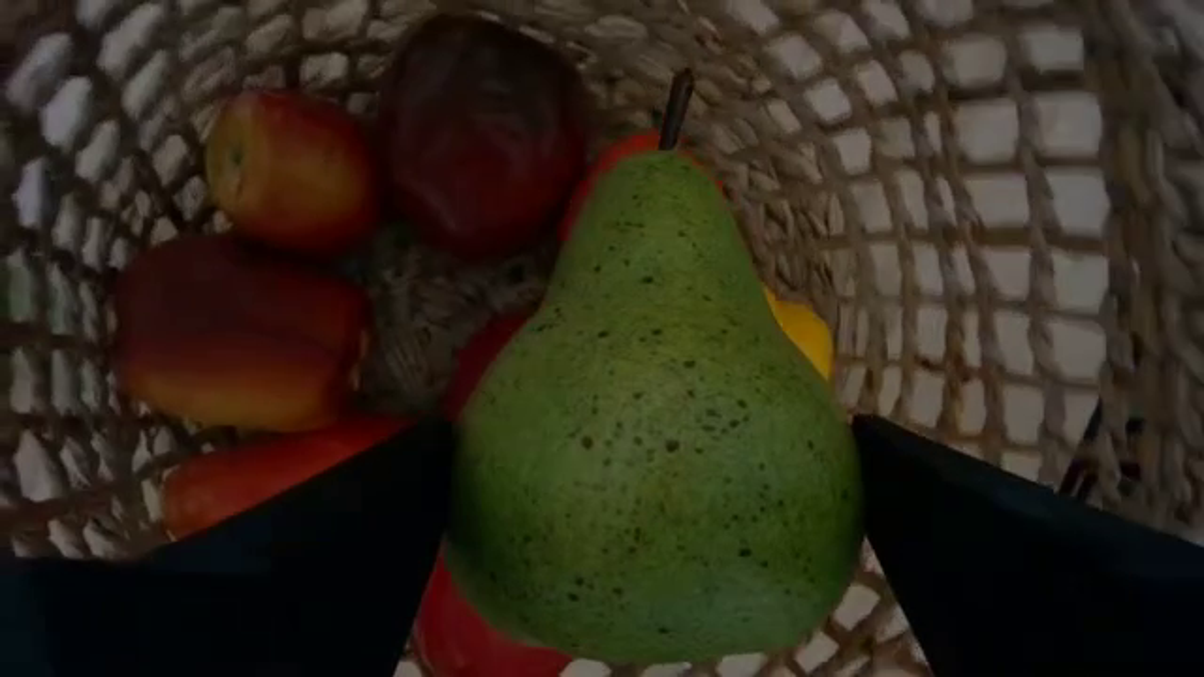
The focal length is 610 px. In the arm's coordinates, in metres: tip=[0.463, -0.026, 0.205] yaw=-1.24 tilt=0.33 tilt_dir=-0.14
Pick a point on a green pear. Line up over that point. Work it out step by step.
Green pear: pixel (648, 424)
Going straight down, the gripper lands at: (662, 450)
Offset right in the image ~ -0.007 m
Offset up in the image ~ 0.010 m
Image right, in the arm's axes = (cos(yaw), sin(yaw)) = (cos(-1.24), sin(-1.24)) = (0.325, -0.946)
Image up, in the arm's axes = (-sin(yaw), cos(yaw)) = (0.946, 0.325)
Move = offset right * image right + offset up * image up = -0.007 * (0.325, -0.946) + 0.010 * (0.946, 0.325) = (0.007, 0.010) m
Goal = tip + move = (0.463, -0.026) + (0.007, 0.010) = (0.470, -0.016) m
Length of the move = sqrt(0.007**2 + 0.010**2) = 0.012 m
Lined up already (within 0.02 m)? 0.012 < 0.02, so yes
